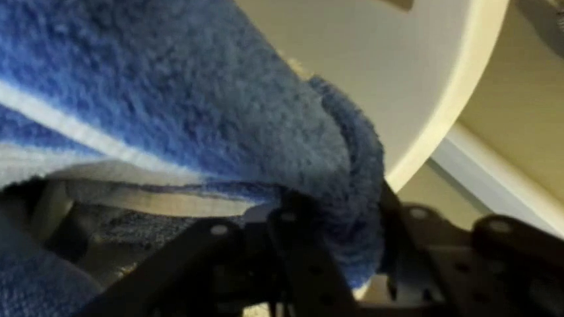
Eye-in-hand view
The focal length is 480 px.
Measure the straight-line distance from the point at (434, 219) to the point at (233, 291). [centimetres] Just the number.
5.6
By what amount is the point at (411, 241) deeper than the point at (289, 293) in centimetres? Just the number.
2.6
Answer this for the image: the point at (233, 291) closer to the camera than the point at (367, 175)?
Yes.
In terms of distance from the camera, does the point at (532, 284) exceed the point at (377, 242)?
No.
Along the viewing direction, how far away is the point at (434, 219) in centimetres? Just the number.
13.2
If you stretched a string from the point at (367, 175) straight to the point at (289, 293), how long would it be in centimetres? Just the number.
6.1
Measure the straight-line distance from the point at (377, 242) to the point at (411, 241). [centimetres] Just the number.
2.2
